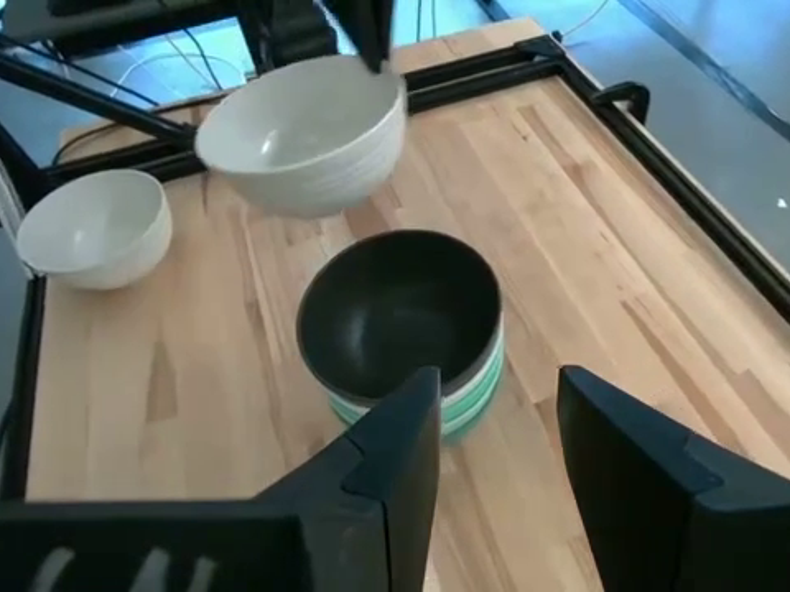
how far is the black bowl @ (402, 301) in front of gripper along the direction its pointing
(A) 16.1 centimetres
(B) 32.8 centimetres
B
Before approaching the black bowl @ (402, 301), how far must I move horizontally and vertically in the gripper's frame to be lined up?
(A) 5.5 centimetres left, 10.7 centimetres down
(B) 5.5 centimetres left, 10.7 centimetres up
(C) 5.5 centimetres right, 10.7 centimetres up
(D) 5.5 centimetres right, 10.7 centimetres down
A
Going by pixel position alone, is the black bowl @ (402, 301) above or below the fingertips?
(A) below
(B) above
B
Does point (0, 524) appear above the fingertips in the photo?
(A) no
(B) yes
A
